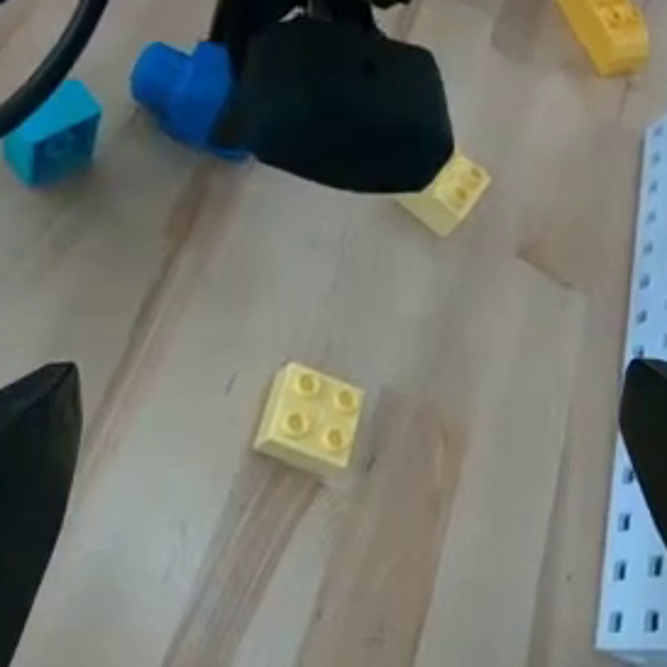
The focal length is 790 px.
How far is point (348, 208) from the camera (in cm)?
36.1
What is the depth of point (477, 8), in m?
0.448
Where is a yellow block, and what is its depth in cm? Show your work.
Pixel: (309, 416)
Edge pixels: (296, 467), (327, 374)
Size in pixels = sqrt((327 - 296)**2 + (467 - 374)**2) = 98 px
True size ~ 3.6 cm
Depth = focal length * true size / size in pixels = 790 * 3.6 / 98 = 29.0 cm
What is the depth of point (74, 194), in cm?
32.0
